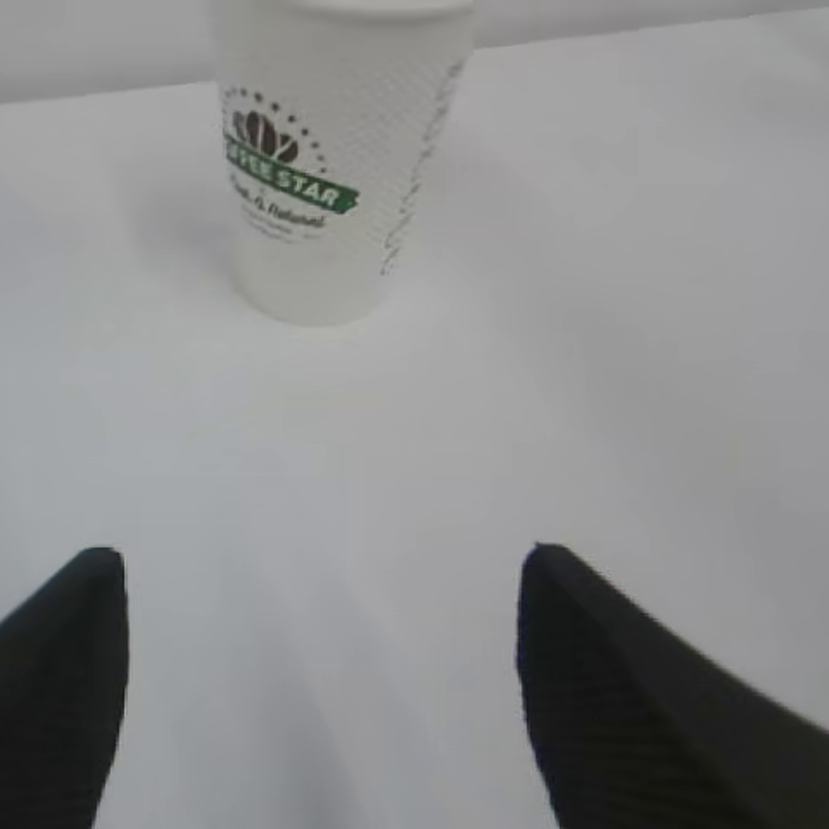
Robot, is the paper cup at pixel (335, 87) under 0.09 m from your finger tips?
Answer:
No.
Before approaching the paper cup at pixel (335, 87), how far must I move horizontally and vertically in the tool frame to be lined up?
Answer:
0.004 m right, 0.066 m up.
